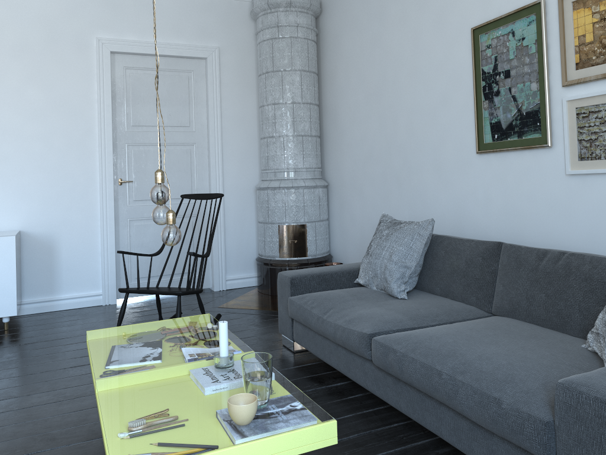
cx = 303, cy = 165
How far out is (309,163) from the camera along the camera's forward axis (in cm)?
503

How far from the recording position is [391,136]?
424cm

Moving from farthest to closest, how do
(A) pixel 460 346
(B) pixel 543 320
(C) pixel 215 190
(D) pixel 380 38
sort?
(C) pixel 215 190 > (D) pixel 380 38 > (B) pixel 543 320 > (A) pixel 460 346

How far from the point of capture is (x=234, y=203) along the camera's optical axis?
17.6 ft

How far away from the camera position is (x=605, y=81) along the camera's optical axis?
258 centimetres

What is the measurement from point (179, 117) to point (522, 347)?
3963 millimetres

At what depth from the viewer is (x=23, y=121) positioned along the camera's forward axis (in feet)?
15.0

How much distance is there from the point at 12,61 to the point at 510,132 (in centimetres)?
411

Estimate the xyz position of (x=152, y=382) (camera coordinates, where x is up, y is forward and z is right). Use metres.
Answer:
(-3.58, 8.60, -2.49)

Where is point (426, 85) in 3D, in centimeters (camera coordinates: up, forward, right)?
(58, 382, 91)

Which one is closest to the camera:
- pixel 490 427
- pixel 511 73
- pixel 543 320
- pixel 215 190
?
pixel 490 427

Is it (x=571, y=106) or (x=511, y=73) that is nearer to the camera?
(x=571, y=106)

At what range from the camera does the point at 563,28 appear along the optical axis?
2759 millimetres

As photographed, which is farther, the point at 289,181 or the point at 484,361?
the point at 289,181

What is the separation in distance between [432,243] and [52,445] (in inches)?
87.6

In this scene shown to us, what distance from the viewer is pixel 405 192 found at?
4.08 m

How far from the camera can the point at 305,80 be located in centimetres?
505

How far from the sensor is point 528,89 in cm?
300

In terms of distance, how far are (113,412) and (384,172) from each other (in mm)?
6514

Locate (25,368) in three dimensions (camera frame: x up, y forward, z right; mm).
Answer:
(-1234, 3164, -1684)

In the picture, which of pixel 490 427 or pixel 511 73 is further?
pixel 511 73

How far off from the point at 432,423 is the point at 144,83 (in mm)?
4094

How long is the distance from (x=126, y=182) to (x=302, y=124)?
1.77 metres
